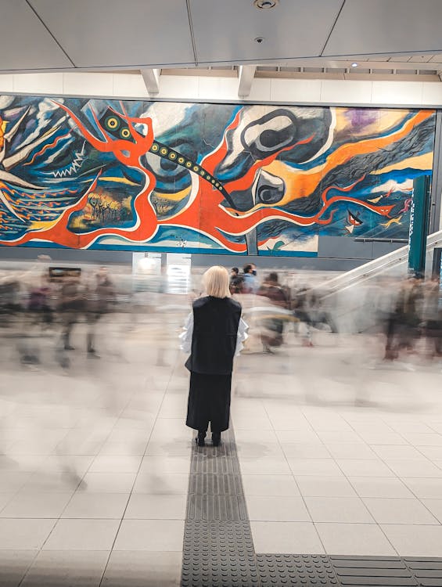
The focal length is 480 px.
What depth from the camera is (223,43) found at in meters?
2.00

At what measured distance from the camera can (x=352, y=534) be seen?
2678 millimetres

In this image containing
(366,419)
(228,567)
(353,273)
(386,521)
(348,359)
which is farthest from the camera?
(353,273)

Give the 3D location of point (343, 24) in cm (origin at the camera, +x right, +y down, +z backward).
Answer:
(46, -101, -180)

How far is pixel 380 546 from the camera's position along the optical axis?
2559 millimetres

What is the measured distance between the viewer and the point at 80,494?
10.1 feet

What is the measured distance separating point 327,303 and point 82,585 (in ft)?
25.6

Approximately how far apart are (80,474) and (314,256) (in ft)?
37.7

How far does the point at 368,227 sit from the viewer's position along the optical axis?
45.8 feet

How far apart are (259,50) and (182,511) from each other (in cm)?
252

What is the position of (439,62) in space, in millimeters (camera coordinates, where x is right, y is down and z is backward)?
(5111, -5413, -11211)

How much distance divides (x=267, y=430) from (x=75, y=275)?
4.65 meters

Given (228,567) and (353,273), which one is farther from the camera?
(353,273)

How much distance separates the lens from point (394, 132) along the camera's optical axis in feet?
45.4

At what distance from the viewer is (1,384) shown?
216 inches

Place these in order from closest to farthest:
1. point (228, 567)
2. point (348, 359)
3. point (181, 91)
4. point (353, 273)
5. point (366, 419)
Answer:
point (228, 567), point (366, 419), point (348, 359), point (353, 273), point (181, 91)

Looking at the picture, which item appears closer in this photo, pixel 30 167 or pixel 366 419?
pixel 366 419

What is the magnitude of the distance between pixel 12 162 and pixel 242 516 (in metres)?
13.7

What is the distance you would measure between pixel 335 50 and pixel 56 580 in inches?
106

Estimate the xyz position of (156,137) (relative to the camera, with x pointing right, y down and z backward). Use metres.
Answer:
(-1.85, -4.50, -13.80)

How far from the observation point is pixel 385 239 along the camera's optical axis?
45.5ft

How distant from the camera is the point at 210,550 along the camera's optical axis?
2.46m

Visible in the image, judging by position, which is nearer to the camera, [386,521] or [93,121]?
[386,521]
